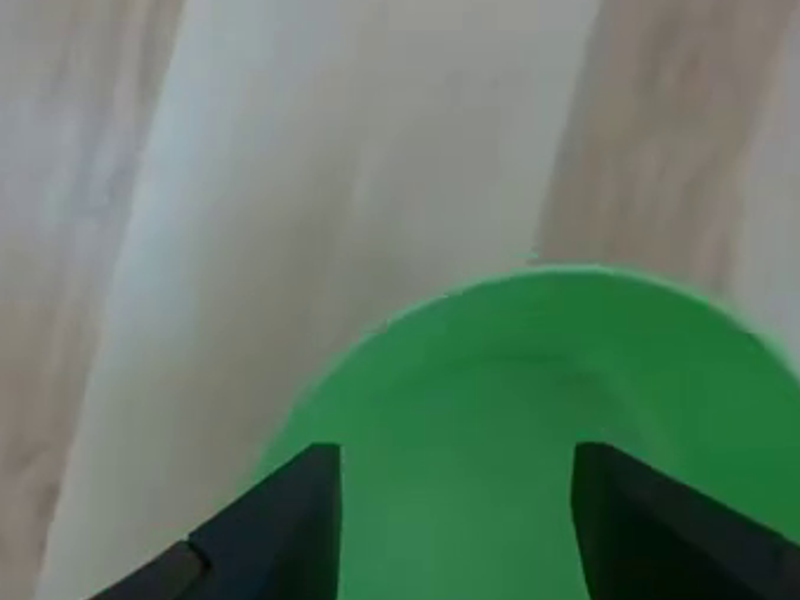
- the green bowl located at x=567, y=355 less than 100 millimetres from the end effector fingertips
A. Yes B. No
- A
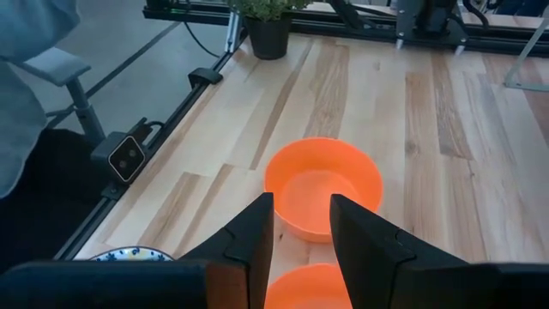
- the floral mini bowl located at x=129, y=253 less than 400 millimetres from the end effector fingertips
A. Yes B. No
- A
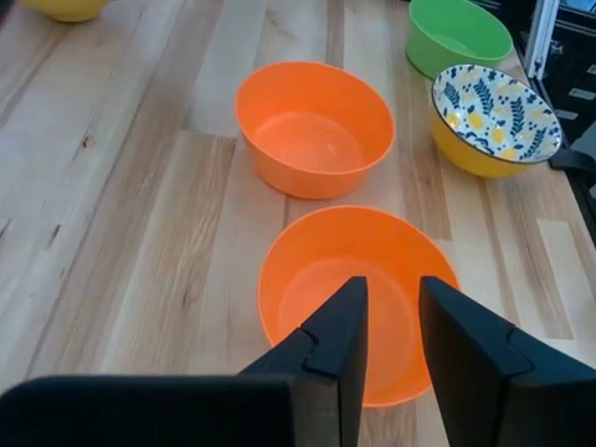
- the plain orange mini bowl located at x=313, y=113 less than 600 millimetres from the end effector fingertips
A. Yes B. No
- A
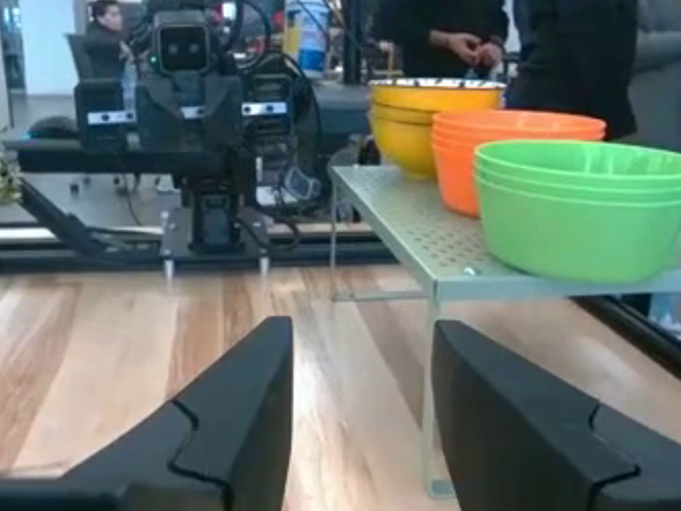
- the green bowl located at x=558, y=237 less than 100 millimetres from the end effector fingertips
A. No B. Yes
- A
